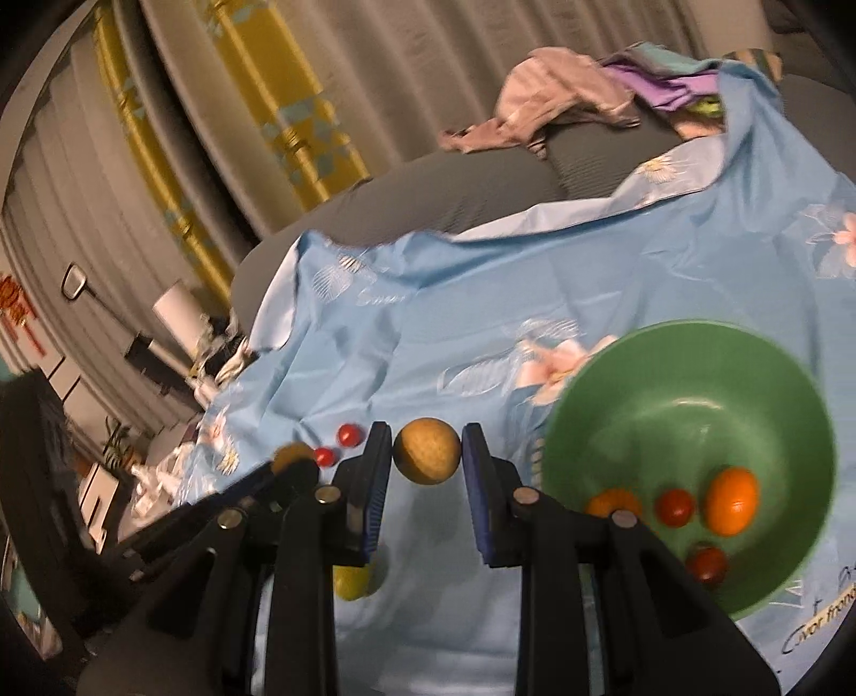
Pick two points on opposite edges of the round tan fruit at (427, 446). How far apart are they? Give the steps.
Physical size: about 2.5 cm
Opposite edges: (427, 417), (427, 485)
Size in pixels = 485 - 417 = 68 px
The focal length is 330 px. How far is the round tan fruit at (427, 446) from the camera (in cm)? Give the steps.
Distance from the camera = focal length * physical size / size in pixels = 330 * 2.5 / 68 = 12.1 cm
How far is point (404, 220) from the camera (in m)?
0.55
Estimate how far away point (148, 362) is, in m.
1.02
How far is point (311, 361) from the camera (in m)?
0.54
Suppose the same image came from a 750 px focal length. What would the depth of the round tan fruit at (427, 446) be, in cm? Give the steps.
Distance from the camera = focal length * physical size / size in pixels = 750 * 2.5 / 68 = 27.6 cm
